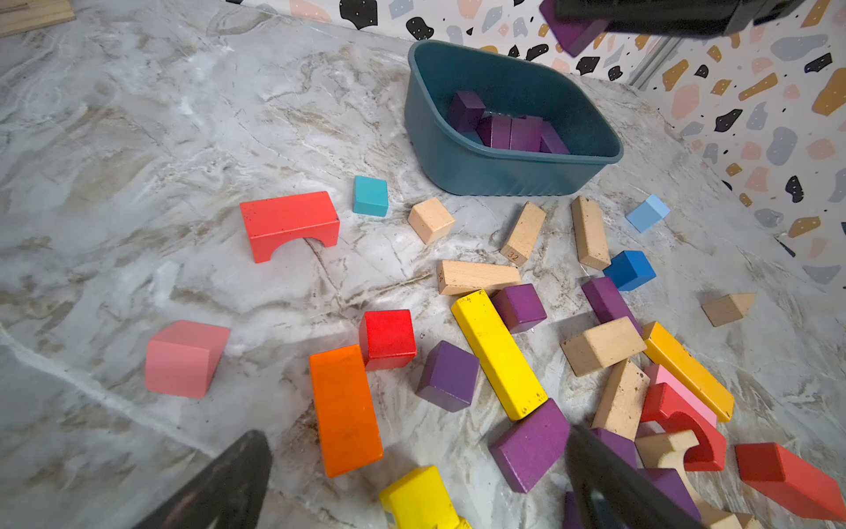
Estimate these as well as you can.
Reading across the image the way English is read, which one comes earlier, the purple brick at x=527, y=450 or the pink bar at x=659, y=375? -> the purple brick
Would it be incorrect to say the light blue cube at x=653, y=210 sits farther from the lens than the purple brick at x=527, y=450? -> no
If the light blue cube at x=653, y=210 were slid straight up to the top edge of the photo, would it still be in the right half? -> yes
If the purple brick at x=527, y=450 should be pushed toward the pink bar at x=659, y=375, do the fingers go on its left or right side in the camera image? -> left
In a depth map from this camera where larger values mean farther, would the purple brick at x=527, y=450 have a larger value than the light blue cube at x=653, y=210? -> no
